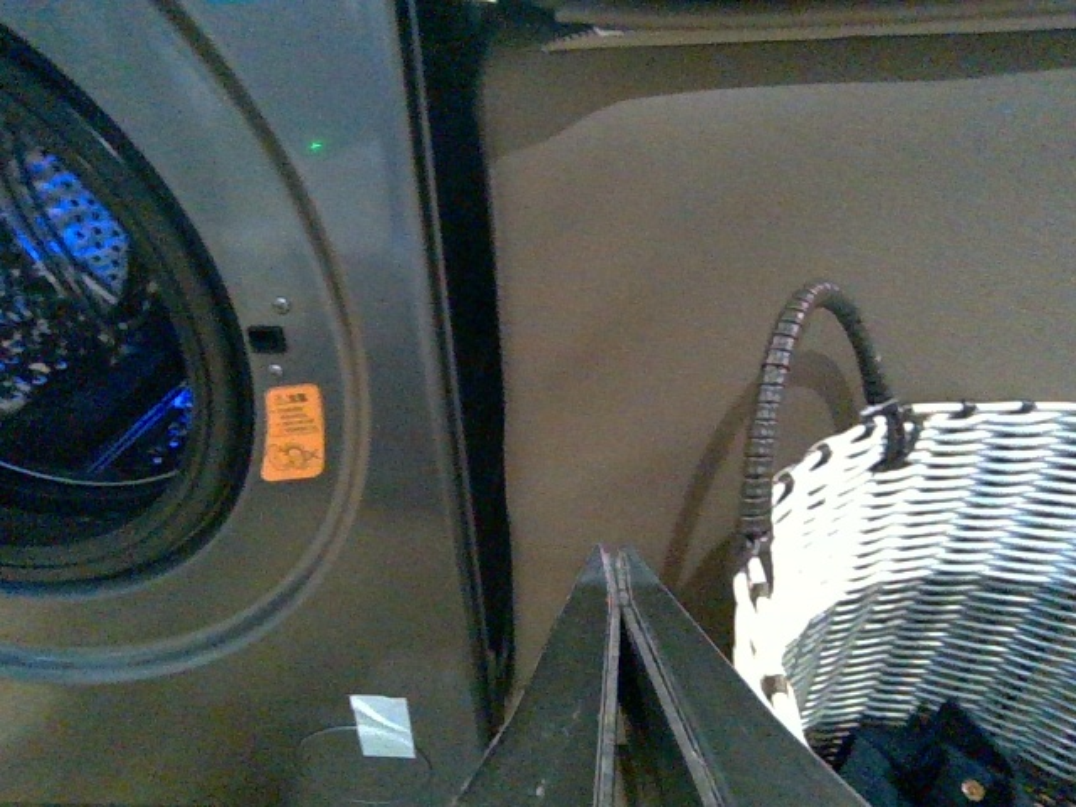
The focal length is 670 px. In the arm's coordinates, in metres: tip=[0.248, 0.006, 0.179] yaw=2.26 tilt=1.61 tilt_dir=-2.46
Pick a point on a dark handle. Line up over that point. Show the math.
Dark handle: pixel (775, 374)
Going straight down, the gripper lands at: (591, 561)
Offset right in the picture ~ 0.067 m
Offset up in the picture ~ 0.118 m
Picture right, in the arm's axes = (cos(yaw), sin(yaw)) = (cos(2.26), sin(2.26)) = (-0.636, 0.772)
Picture up, in the arm's axes = (-sin(yaw), cos(yaw)) = (-0.772, -0.636)
Move = offset right * picture right + offset up * picture up = 0.067 * (-0.636, 0.772) + 0.118 * (-0.772, -0.636) = (-0.134, -0.023) m
Goal = tip + move = (0.248, 0.006) + (-0.134, -0.023) = (0.114, -0.017) m
Length of the move = sqrt((-0.134)**2 + (-0.023)**2) = 0.136 m
Lined up already (within 0.02 m)? 0.136 >= 0.02, so no
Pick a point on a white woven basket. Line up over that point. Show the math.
White woven basket: pixel (942, 557)
Going straight down, the gripper lands at: (591, 561)
Offset right in the picture ~ 0.190 m
Offset up in the picture ~ 0.182 m
Picture right, in the arm's axes = (cos(yaw), sin(yaw)) = (cos(2.26), sin(2.26)) = (-0.636, 0.772)
Picture up, in the arm's axes = (-sin(yaw), cos(yaw)) = (-0.772, -0.636)
Move = offset right * picture right + offset up * picture up = 0.190 * (-0.636, 0.772) + 0.182 * (-0.772, -0.636) = (-0.261, 0.031) m
Goal = tip + move = (0.248, 0.006) + (-0.261, 0.031) = (-0.013, 0.037) m
Length of the move = sqrt((-0.261)**2 + 0.031**2) = 0.263 m
Lined up already (within 0.02 m)? 0.263 >= 0.02, so no
